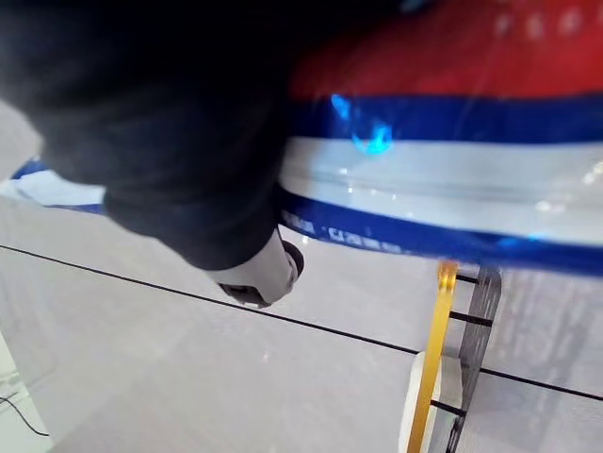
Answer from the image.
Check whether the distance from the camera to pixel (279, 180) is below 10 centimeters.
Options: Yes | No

Yes

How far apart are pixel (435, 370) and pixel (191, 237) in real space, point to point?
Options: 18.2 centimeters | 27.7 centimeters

27.7 centimeters

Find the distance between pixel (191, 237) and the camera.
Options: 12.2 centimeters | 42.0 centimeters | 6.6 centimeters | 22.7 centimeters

6.6 centimeters

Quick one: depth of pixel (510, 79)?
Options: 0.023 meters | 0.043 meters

0.043 meters

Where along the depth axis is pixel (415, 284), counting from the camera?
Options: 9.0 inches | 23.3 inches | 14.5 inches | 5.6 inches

14.5 inches

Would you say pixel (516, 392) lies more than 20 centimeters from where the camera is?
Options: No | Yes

Yes

